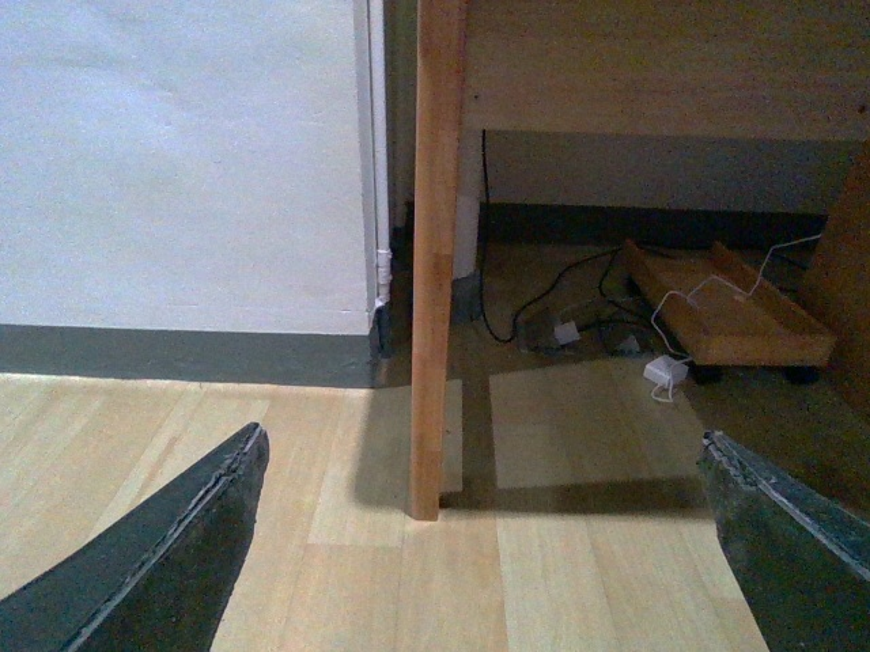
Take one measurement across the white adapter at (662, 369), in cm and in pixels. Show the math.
Real size ≈ 6.5 cm
Endpoints: (649, 363), (681, 380)
Size in pixels = √((681 - 649)² + (380 - 363)²) = 36 px
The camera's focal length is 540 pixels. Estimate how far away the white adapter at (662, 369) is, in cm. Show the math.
Distance from the camera = focal length × real size / size in pixels = 540 × 6.5 / 36 = 97.5 cm
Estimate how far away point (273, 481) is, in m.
0.784
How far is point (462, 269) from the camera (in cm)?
109.8
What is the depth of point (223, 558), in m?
0.084
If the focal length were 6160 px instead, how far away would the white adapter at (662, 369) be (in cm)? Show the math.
Distance from the camera = focal length × real size / size in pixels = 6160 × 6.5 / 36 = 1112.2 cm
